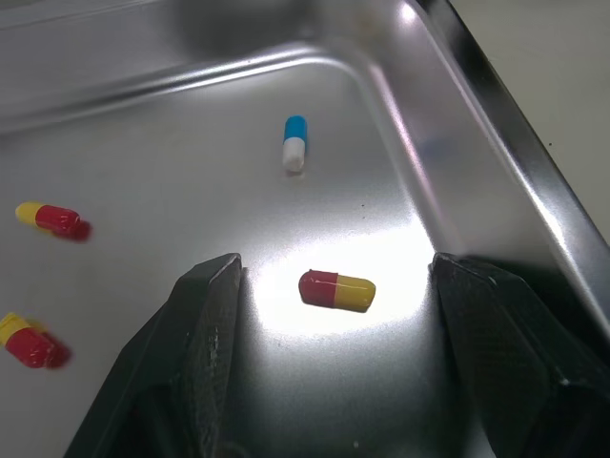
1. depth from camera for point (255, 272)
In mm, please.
107 millimeters
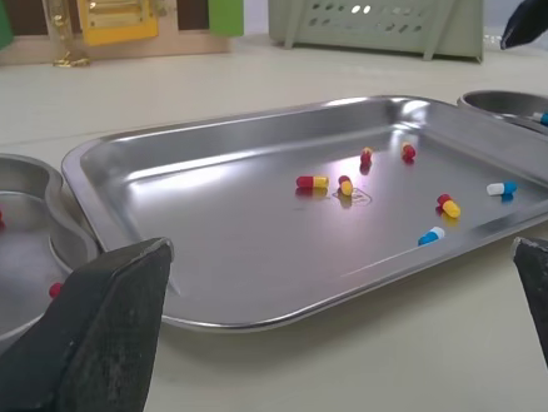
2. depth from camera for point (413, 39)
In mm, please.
665 millimeters
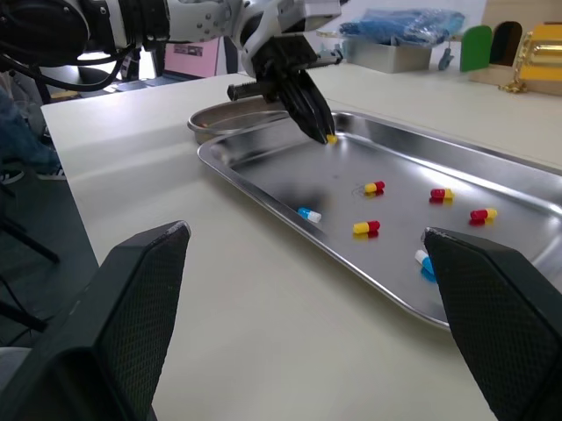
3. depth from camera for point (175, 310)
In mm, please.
88 millimeters
